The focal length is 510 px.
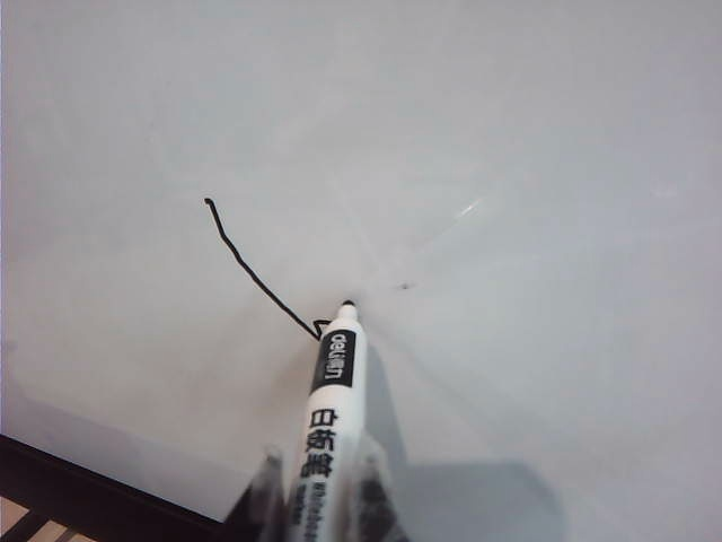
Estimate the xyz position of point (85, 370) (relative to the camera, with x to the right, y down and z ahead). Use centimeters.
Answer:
(-16.1, 5.8, 29.4)

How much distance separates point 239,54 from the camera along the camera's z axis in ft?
0.52

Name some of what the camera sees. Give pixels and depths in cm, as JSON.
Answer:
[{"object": "pen", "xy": [327, 418], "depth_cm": 10.5}]

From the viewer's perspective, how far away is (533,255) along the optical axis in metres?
0.15

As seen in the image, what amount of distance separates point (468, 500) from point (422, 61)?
168 millimetres

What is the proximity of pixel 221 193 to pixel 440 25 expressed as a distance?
0.324 feet

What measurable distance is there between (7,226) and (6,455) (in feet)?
0.75

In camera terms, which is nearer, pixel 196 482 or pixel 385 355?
pixel 385 355

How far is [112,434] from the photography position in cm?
31.8

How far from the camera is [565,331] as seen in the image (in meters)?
0.15

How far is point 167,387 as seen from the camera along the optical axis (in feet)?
0.88

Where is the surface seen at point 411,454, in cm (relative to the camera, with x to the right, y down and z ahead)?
(1.8, 7.6, 21.1)

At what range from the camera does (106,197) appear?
0.706 ft

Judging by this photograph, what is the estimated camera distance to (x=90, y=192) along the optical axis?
0.715ft

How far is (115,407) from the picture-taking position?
29.9 cm

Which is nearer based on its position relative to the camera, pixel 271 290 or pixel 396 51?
pixel 396 51

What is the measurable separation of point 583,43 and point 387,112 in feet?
0.17
